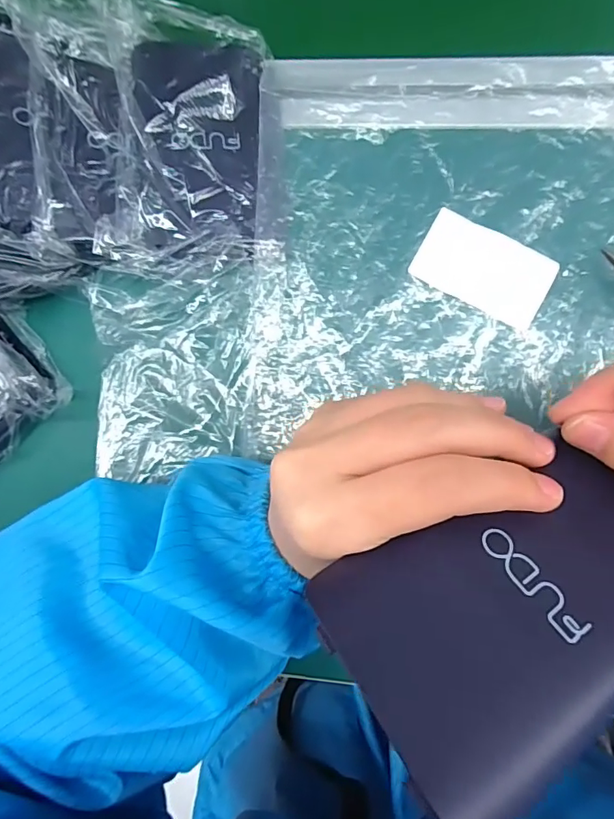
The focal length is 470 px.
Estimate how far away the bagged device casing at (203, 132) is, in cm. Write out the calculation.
Endpoints: (184, 41), (184, 241)
Real size ~ 10.4 cm
Size in pixels = 241 - 41 = 200 px
Distance = focal length * real size / size in pixels = 470 * 10.4 / 200 = 24.4 cm
